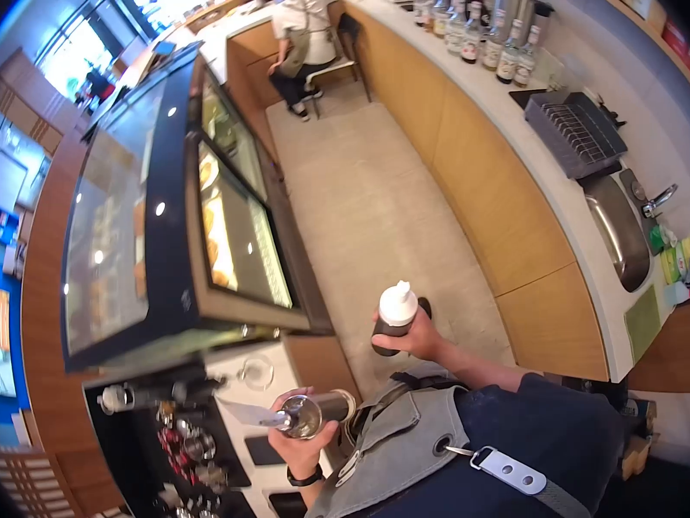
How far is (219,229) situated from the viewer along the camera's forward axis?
86.3 centimetres

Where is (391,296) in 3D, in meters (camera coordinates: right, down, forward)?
(0.063, 0.051, 0.356)

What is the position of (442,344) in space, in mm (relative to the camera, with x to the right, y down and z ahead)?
(165, 145, 413)

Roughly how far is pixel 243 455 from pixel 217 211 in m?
0.805

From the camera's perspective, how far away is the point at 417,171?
1653 mm

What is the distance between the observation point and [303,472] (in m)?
0.317

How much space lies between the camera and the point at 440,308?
55.00 inches

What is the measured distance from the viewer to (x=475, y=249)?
4.481 ft

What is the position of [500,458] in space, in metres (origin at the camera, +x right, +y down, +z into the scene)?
(0.132, 0.169, 0.148)

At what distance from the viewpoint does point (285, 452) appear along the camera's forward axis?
12.39 inches

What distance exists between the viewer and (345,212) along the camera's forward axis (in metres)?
1.645

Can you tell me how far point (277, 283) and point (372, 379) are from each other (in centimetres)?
81.5

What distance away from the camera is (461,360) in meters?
0.400

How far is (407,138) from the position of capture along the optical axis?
1741 mm
